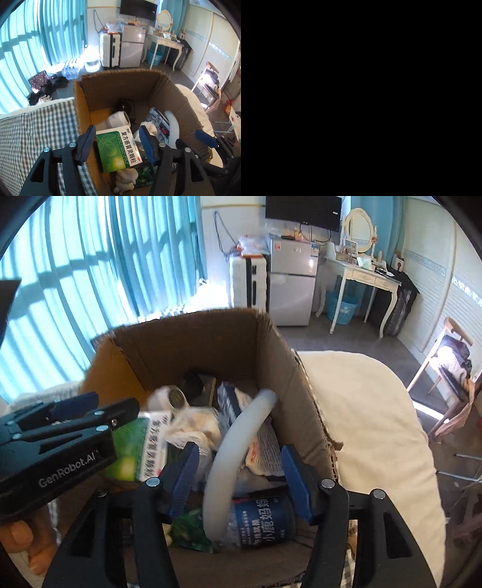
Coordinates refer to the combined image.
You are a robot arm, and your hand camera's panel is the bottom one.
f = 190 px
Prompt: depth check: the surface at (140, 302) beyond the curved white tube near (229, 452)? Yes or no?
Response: yes

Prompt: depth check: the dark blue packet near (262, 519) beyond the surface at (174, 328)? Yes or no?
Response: no

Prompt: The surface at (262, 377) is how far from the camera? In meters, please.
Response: Looks like 0.283 meters.

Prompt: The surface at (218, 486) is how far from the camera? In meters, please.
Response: I'd estimate 0.133 meters.

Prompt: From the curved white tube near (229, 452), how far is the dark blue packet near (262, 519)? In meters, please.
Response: It comes to 0.085 meters.

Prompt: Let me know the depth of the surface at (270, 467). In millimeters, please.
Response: About 164 millimeters.

